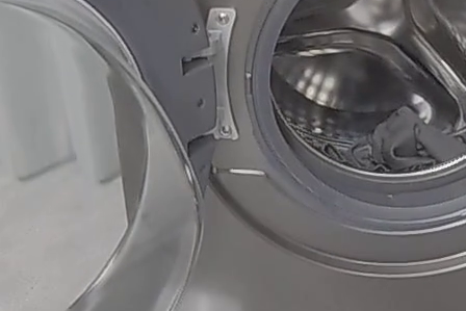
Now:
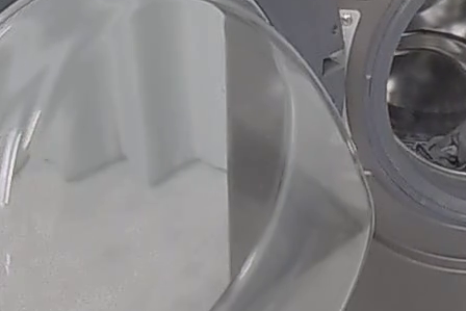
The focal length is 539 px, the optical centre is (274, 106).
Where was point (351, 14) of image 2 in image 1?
[226, 12]
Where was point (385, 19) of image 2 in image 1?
[261, 16]
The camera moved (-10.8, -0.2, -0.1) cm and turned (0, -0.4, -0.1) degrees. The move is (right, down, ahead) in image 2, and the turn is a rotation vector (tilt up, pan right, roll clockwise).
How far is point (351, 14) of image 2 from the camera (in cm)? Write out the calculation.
Match in image 1: (226, 12)
Lens distortion: small
Corrected for the turn = (226, 12) rotated by (0, 0.4, 0.1) degrees = (230, 12)
Parallax in x = 230 − 351 = -121 px
Pixels from centre = 230 − 274 = -44 px
Depth = (focal length × move right − pixels from centre × move ahead) ÷ parallax = (539 × (-10.8) − (-44) × (-0.1)) ÷ (-121) = (-5821.2 − 4.4) ÷ (-121) = -5825.6 ÷ (-121) = 48.1 cm
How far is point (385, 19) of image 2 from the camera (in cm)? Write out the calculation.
Match in image 1: (261, 16)
Lens distortion: small
Corrected for the turn = (261, 16) rotated by (0, 0.4, 0.1) degrees = (265, 16)
Parallax in x = 265 − 385 = -120 px
Pixels from centre = 265 − 274 = -9 px
Depth = (focal length × move right − pixels from centre × move ahead) ÷ parallax = (539 × (-10.8) − (-9) × (-0.1)) ÷ (-120) = (-5821.2 − 0.9) ÷ (-120) = -5822.1 ÷ (-120) = 48.5 cm
